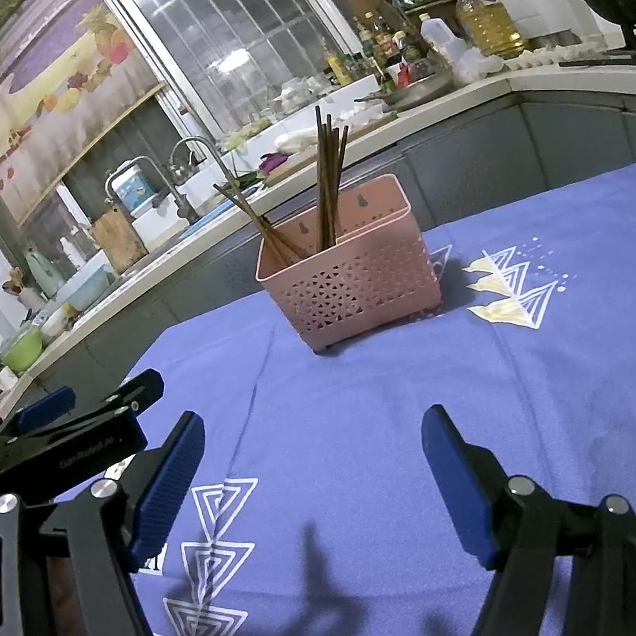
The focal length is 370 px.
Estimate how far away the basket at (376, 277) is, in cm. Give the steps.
Real size ≈ 15.5 cm
Edges: (270, 294), (421, 235)
Size in the image = √((421 − 270)² + (294 − 235)²) = 162 px
Depth = focal length × real size ÷ size in the image = 370 × 15.5 ÷ 162 = 35.4 cm
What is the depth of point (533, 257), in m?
0.324
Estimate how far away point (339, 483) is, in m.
0.257
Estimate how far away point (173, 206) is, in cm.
133.5
